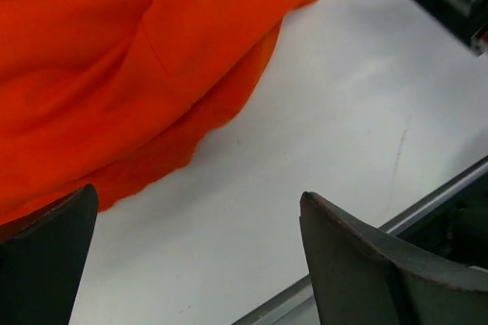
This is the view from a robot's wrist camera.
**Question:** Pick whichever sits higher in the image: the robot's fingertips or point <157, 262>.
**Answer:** The robot's fingertips.

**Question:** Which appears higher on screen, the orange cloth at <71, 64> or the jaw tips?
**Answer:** The orange cloth at <71, 64>.

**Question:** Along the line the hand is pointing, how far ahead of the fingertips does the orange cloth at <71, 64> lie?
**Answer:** 108 millimeters.

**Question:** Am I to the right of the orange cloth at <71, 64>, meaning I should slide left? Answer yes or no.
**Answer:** Yes.

